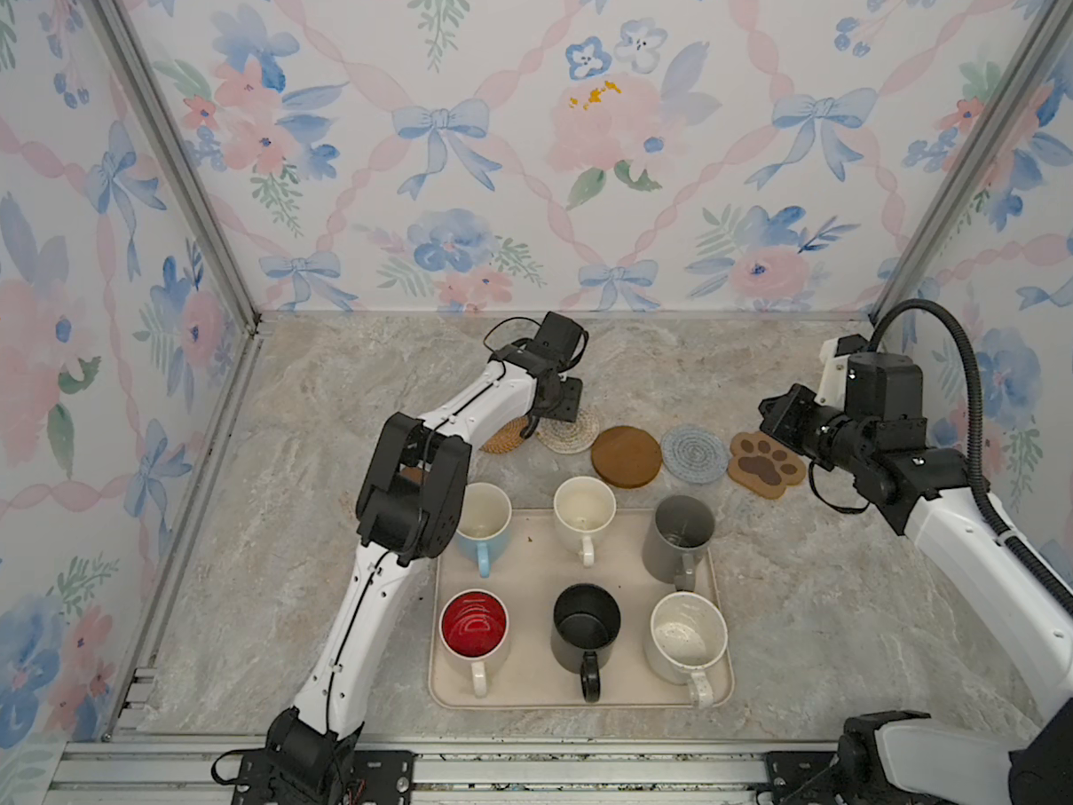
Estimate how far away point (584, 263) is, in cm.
117.6
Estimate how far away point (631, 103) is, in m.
0.95
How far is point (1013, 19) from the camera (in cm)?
85.9
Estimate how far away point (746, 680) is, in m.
0.83
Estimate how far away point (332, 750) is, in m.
0.65
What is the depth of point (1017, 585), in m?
0.48
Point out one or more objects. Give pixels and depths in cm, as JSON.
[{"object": "red inside mug", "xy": [474, 622], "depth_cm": 84.9}, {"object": "beige tray", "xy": [527, 678], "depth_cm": 83.3}, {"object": "brown wooden round coaster", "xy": [626, 456], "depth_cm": 104.2}, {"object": "white speckled mug", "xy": [687, 634], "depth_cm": 85.2}, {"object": "black mug", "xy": [584, 627], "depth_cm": 86.0}, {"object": "cream white mug", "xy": [583, 505], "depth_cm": 92.8}]
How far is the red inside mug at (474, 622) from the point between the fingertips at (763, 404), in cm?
46.2
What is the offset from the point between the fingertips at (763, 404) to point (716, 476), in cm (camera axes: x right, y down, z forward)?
-0.9, 11.5, 17.7
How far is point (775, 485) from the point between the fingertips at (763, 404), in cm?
22.0
